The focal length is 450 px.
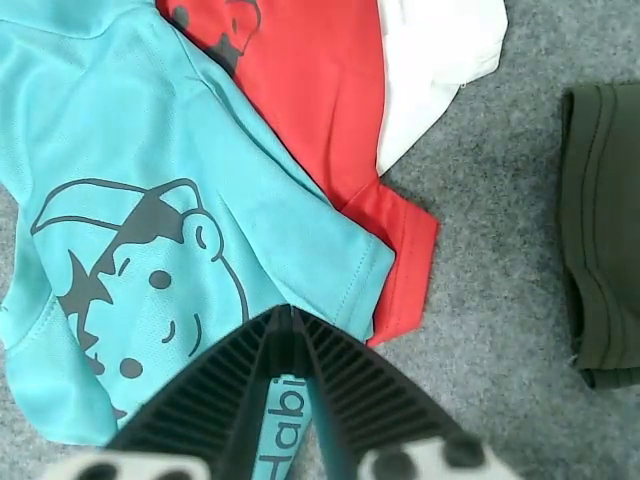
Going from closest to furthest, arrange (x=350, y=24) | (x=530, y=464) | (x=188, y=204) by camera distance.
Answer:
(x=350, y=24) → (x=188, y=204) → (x=530, y=464)

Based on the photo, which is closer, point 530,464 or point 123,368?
point 123,368

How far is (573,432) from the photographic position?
9.61 inches

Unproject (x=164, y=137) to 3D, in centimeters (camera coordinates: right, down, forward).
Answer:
(-7.4, -5.0, 21.8)

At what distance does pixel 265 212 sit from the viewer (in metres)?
0.209

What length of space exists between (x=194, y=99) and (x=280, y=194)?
0.059 metres

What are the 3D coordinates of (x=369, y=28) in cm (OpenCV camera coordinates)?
(2.3, -9.4, 20.1)

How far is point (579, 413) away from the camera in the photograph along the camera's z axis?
0.243 m

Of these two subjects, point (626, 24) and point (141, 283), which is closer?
point (141, 283)

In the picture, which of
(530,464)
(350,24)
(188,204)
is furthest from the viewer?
(530,464)

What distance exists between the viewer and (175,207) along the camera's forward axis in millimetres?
218

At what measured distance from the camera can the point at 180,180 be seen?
0.220 m

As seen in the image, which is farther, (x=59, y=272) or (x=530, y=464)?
(x=530, y=464)

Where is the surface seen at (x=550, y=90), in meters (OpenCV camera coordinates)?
(0.121, -0.078, 0.237)

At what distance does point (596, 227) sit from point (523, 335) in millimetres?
68

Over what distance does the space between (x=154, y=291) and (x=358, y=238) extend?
3.95 inches

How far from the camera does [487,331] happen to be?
0.808 feet

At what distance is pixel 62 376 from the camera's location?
23.4cm

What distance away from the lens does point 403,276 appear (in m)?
0.236

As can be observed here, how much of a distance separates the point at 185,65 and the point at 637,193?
0.234 m

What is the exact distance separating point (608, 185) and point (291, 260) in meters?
0.167

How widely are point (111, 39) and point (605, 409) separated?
1.039ft

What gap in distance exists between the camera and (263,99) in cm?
20.7
